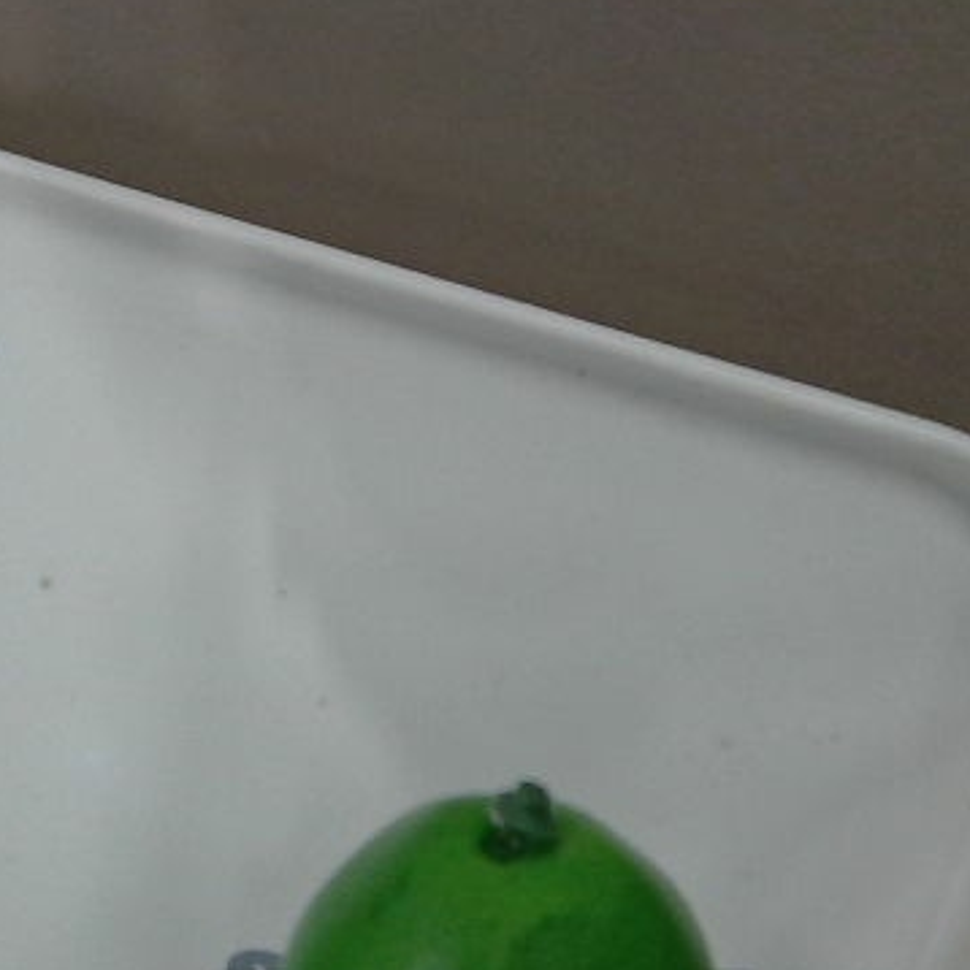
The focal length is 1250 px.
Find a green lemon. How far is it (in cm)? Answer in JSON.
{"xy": [502, 898], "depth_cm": 12.7}
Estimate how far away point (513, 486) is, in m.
0.203
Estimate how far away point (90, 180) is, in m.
0.209
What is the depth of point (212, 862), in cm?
23.3
